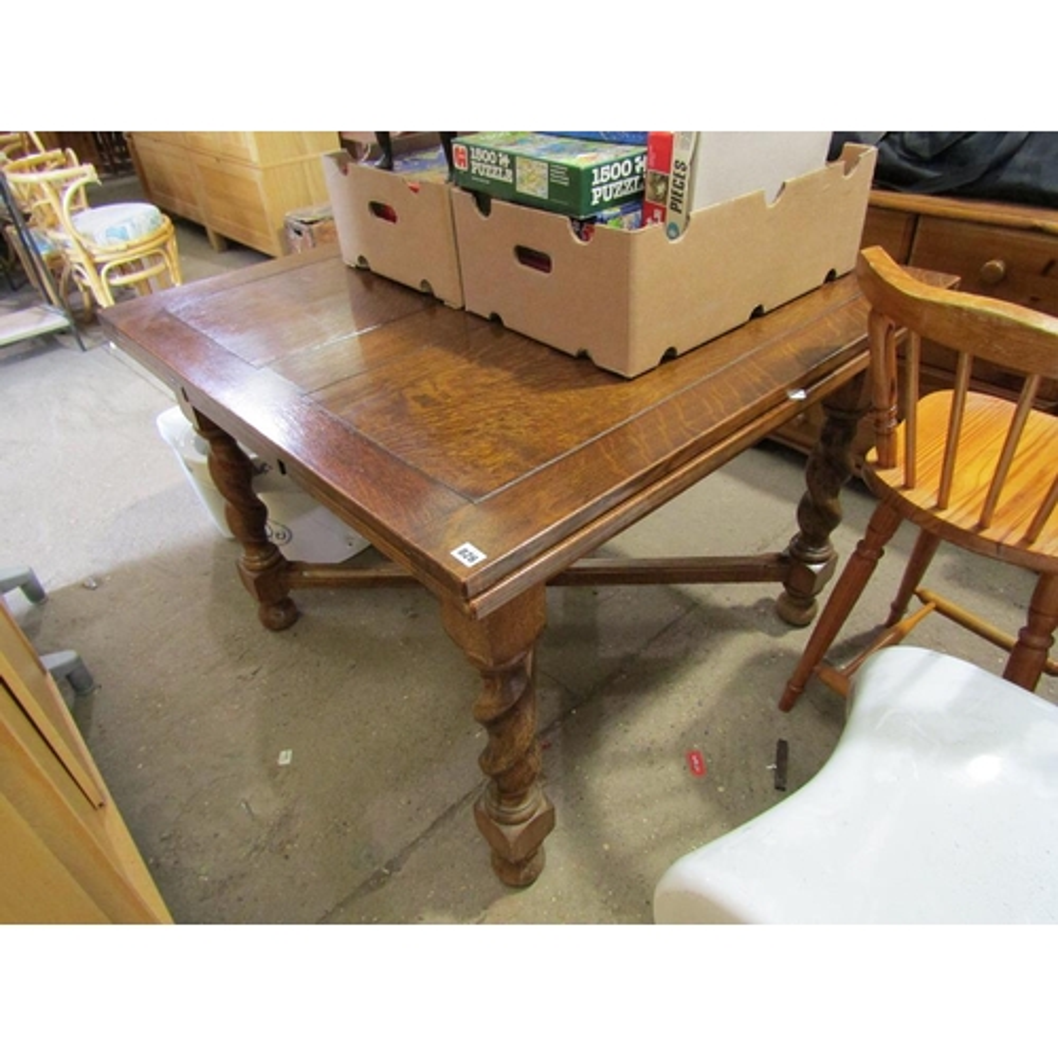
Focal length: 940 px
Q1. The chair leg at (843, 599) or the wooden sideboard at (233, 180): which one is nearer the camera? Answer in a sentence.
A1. The nearer one is the chair leg.

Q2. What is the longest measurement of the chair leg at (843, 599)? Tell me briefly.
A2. 47 centimeters or so.

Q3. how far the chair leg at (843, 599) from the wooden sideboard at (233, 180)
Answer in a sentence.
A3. I get 385 centimeters.

